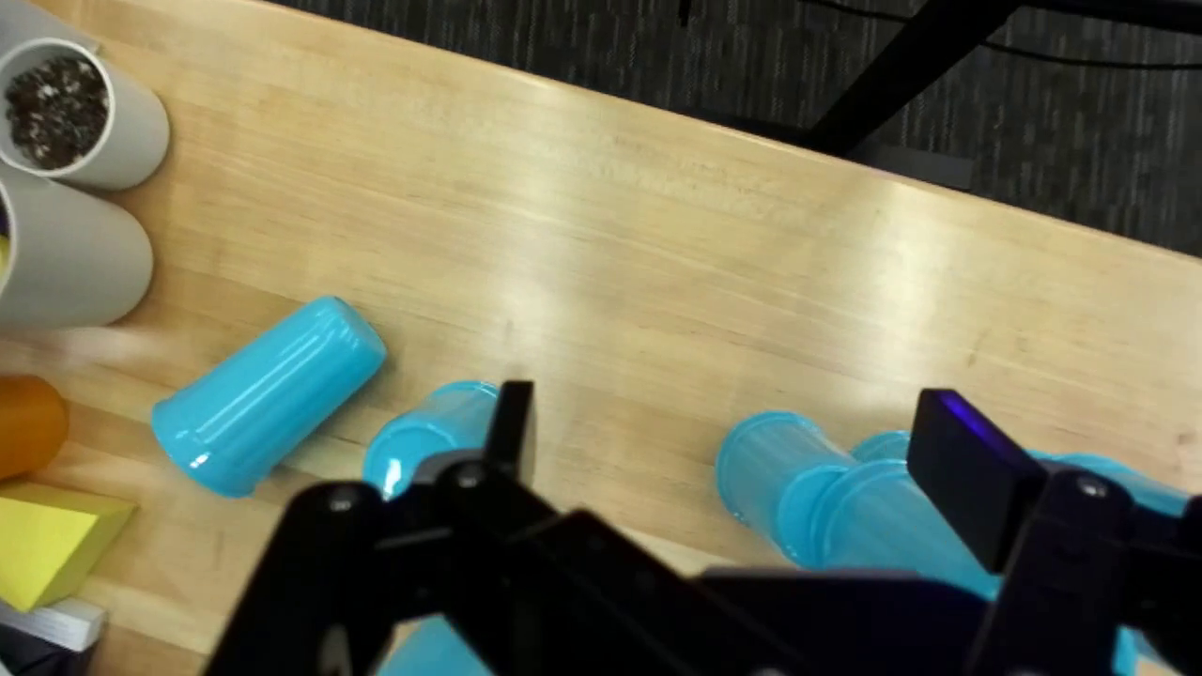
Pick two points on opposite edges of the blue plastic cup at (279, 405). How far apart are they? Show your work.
True size ≈ 6.3 cm
Opposite edges: (242, 349), (302, 439)
Apparent size = √((302 − 242)² + (439 − 349)²) = 108 px
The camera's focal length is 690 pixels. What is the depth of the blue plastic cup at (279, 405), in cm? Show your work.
Depth = focal length × true size / apparent size = 690 × 6.3 / 108 = 40.2 cm
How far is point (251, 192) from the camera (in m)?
0.461
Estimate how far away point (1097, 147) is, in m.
1.425
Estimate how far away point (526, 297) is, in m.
0.449
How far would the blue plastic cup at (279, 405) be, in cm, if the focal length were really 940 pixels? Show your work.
Depth = focal length × true size / apparent size = 940 × 6.3 / 108 = 54.8 cm
